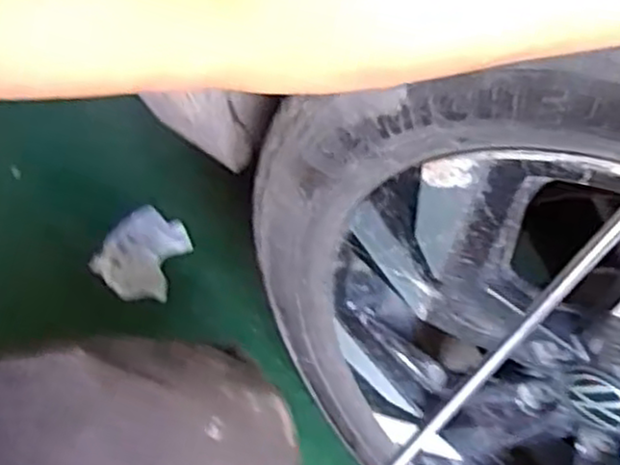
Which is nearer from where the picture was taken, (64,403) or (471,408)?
(64,403)

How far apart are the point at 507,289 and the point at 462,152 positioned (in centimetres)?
13.9

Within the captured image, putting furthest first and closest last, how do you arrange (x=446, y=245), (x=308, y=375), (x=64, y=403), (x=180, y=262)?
(x=180, y=262), (x=308, y=375), (x=446, y=245), (x=64, y=403)

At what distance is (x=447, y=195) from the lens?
56.1 centimetres

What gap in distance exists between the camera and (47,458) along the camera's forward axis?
49.9 cm

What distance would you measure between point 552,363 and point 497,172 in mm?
216

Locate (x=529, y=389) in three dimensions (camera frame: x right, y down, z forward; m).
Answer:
(0.201, 0.145, 0.682)

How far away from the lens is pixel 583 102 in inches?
17.01

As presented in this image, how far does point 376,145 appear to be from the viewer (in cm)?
56.5

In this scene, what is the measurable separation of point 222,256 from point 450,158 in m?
0.618

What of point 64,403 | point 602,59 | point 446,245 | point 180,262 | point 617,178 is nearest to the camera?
point 602,59

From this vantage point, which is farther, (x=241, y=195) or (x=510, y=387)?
(x=241, y=195)

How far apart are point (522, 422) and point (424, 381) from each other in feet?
0.319

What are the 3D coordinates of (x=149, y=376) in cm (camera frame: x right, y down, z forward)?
(-12.9, 11.7, 57.0)

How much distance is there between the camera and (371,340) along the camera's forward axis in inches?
29.31

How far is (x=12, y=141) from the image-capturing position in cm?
113.1

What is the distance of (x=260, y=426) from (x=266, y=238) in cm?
20.9

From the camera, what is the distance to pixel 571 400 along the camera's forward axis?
2.144ft

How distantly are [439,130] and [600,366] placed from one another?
0.841 feet

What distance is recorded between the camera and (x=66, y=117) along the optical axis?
3.728 feet

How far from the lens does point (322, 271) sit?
719 mm

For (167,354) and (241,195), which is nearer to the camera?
(167,354)

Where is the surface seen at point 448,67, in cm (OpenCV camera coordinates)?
(6.6, -7.9, 35.9)
